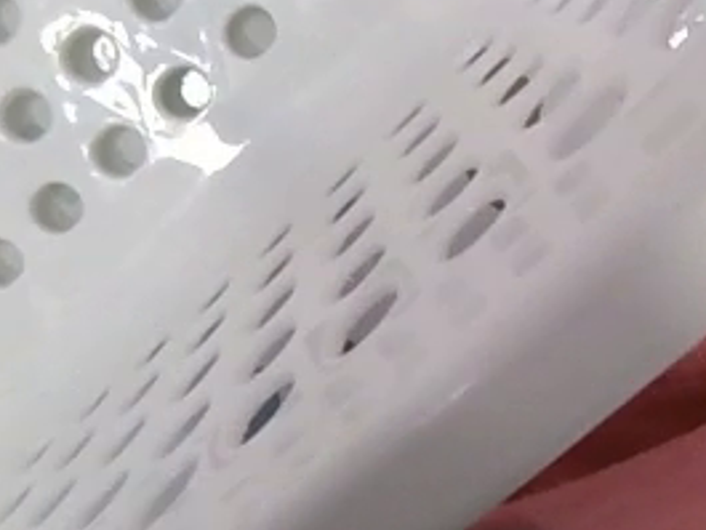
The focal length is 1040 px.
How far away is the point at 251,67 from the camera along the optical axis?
0.480 ft

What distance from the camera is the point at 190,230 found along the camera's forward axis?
15.3 cm

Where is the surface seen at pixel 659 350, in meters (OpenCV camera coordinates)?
(0.019, 0.005, 0.063)

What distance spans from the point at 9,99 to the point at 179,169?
0.075 feet

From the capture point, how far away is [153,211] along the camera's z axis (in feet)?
0.501

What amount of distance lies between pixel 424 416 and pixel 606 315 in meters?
0.013

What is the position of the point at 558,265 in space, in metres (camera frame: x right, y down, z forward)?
(0.013, 0.000, 0.066)

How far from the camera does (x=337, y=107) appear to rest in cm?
14.5

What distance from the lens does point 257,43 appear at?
5.73 inches

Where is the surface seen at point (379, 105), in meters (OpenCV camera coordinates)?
(0.004, -0.021, 0.142)

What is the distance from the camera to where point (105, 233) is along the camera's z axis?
0.154 meters

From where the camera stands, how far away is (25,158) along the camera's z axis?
15.3 cm

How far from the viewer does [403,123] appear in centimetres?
13.3

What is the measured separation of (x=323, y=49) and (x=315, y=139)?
0.038ft

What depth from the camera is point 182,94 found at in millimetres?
148
